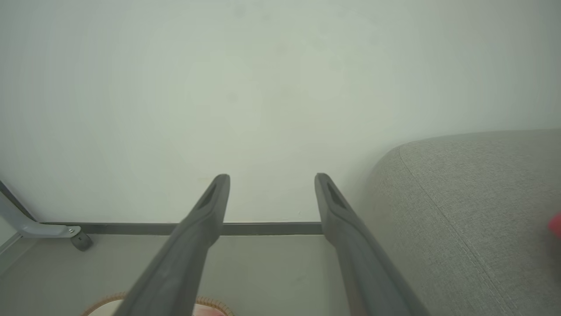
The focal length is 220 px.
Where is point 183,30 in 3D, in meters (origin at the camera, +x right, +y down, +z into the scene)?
(-0.166, -0.245, 0.356)

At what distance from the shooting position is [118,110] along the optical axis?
0.447m

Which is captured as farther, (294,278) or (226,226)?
(226,226)

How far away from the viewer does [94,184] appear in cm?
57.6

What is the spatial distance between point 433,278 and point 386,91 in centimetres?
30.6

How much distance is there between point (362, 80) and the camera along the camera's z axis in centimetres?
37.4

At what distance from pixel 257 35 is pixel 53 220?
890 millimetres

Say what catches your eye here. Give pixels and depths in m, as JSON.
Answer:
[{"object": "seat", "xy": [464, 211], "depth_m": 0.223}]

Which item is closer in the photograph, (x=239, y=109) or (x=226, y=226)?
(x=239, y=109)

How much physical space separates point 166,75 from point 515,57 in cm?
60.5

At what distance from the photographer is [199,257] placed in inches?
3.03

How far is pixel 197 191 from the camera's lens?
558 millimetres

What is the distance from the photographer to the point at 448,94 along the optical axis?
0.370 metres

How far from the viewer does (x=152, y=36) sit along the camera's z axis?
36.4 cm

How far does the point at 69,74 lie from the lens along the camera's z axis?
16.14 inches

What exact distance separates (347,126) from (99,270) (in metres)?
0.760

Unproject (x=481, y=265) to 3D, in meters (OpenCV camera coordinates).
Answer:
(0.179, 0.081, 0.183)

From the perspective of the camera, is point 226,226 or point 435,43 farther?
point 226,226
